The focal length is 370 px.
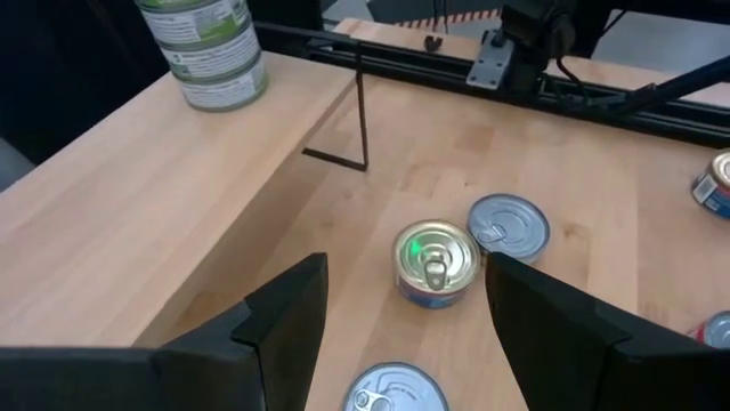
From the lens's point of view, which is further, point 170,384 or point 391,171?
point 391,171

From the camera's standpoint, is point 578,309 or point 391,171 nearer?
point 578,309

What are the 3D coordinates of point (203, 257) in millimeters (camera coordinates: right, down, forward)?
(-112, 33, 251)

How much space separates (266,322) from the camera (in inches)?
2.56

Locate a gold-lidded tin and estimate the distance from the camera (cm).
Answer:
[435, 263], 36.5 cm

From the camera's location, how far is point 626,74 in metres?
0.624

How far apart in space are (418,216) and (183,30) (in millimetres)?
303

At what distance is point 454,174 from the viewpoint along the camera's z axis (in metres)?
0.494

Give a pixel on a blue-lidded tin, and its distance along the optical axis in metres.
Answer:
(392, 393), 0.301 metres

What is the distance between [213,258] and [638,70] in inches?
29.17

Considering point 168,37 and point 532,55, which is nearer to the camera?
point 168,37

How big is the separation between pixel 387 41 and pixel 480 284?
0.524 m

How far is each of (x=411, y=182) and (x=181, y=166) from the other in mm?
279

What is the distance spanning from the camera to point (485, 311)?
0.373 m

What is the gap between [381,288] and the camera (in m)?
0.393

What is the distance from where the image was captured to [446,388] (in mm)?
328

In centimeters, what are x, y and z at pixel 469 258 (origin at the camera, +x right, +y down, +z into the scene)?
(10.0, 4.9, 36.5)

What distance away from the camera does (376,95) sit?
61.2 centimetres

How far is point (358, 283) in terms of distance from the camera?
0.397 m
